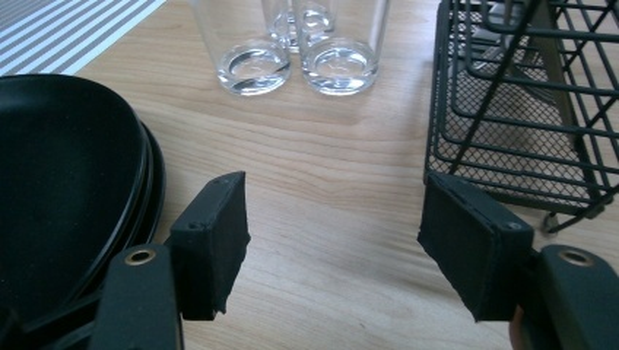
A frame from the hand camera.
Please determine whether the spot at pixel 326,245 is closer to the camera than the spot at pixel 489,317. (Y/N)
N
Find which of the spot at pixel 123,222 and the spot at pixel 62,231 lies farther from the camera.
spot at pixel 62,231
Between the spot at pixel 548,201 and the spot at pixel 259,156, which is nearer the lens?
spot at pixel 548,201
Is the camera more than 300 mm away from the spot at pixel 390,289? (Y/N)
N
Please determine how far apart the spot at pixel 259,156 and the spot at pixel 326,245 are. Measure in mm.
81
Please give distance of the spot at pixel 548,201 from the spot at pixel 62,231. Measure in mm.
248
